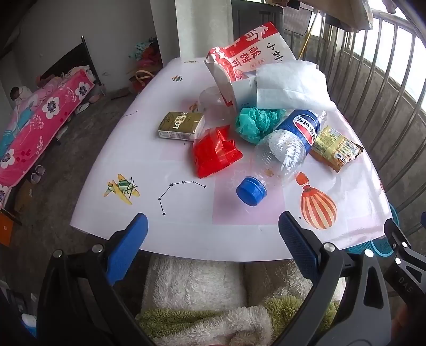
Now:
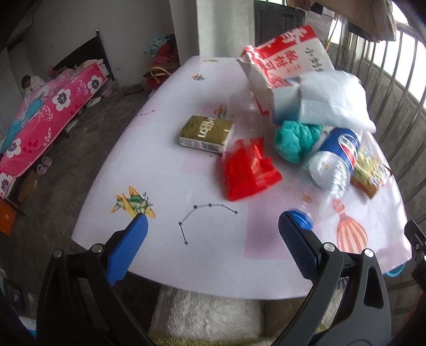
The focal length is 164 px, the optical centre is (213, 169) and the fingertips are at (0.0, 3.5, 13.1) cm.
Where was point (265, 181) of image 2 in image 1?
[227, 159]
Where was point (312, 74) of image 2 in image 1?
[268, 66]
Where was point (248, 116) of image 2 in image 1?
[217, 109]
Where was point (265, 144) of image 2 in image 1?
[230, 130]
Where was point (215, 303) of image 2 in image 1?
[194, 272]
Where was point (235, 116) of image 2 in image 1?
[207, 109]
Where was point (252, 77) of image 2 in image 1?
[215, 75]
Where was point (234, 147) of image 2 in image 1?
[203, 135]
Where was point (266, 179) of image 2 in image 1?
[229, 157]
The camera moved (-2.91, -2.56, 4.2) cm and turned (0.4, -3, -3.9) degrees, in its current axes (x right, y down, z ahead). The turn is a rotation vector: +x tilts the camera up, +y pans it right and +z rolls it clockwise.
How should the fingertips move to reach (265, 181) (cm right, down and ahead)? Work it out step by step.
Same point in image 1: (227, 159)
Lens distortion: small
Corrected for the turn = (227, 159) rotated by (-0.4, 3, 3.9) degrees = (236, 161)
Parallax in x = 236 - 265 = -29 px
Pixels from centre = 236 - 213 = 23 px
Depth = (focal length * move right - pixels from centre * move ahead) / parallax = (164 * (-2.91) - 23 * 4.2) / (-29) = (-477.24 - 96.6) / (-29) = -573.84 / (-29) = 19.8 cm
Right of the camera: about 6.5 cm
Down from the camera: about 1.5 cm
From the fingertips = (right, down, depth) - fingertips = (6.5, 1.5, 19.8) - (0.0, 3.5, 13.1) = (6.5, -2.0, 6.7) cm
Would the fingertips close on that exact spot? no
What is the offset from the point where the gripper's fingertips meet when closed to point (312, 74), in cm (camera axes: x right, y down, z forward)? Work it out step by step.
Same point in image 1: (268, 66)
Lens distortion: too large to triangulate
Depth: about 17.4 cm
Right of the camera: about 14.2 cm
Down from the camera: about -13.7 cm
From the fingertips = (right, down, depth) - fingertips = (14.2, -13.7, 17.4) - (0.0, 3.5, 13.1) = (14.2, -17.2, 4.3) cm
Would the fingertips close on that exact spot? no
